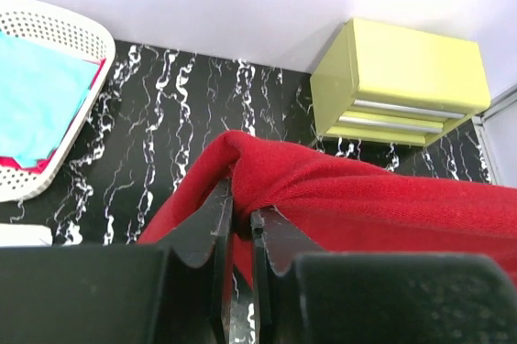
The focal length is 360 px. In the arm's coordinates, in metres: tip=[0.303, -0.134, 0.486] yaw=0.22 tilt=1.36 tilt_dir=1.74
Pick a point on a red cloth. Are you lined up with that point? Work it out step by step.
Red cloth: at (355, 207)
Where the gripper would land, going straight down: (243, 190)
Gap right in the picture ~ 0.037 m
Gap up in the picture ~ -0.011 m
Picture right, in the arm's axes = (cos(yaw), sin(yaw)) = (cos(0.22), sin(0.22)) = (0.976, 0.218)
Picture up, in the arm's axes = (-sin(yaw), cos(yaw)) = (-0.218, 0.976)
Move = gap right * picture right + gap up * picture up = 0.037 * (0.976, 0.218) + (-0.011) * (-0.218, 0.976) = (0.039, -0.003) m
Goal = tip + move = (0.303, -0.134) + (0.039, -0.003) = (0.342, -0.137) m
Length of the move = sqrt(0.039**2 + (-0.003)**2) = 0.039 m
Lined up (within 0.02 m)? 0.039 >= 0.02, so no
